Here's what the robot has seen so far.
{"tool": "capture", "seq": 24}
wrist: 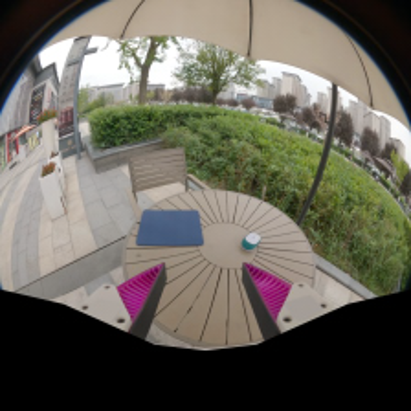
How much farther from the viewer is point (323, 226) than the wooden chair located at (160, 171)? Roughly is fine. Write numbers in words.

Twenty-six centimetres

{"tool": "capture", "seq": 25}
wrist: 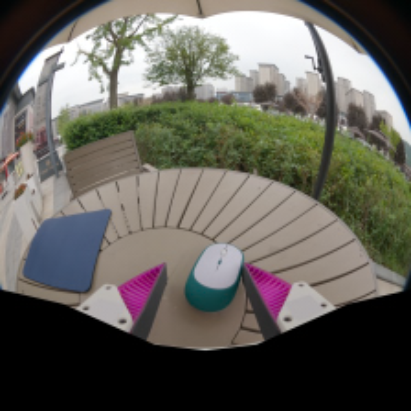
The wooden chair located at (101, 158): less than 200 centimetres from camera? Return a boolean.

True

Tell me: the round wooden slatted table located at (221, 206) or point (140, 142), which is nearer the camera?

The round wooden slatted table located at (221, 206)

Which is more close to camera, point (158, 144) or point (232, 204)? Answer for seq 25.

Point (232, 204)

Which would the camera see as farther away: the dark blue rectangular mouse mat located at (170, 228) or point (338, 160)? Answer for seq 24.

Point (338, 160)

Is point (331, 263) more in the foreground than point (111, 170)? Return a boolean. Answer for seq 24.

True

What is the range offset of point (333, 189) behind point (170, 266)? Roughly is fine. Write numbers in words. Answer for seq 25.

Eighty-six centimetres

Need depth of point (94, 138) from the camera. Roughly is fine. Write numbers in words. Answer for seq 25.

Two hundred thirty-two centimetres

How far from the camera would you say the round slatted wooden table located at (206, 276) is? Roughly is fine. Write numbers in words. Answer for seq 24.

Forty-eight centimetres

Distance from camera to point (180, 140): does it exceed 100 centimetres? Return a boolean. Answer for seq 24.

True

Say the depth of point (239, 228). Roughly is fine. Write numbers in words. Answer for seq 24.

Sixty-eight centimetres

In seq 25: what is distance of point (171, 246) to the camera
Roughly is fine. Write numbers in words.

Twenty-four centimetres

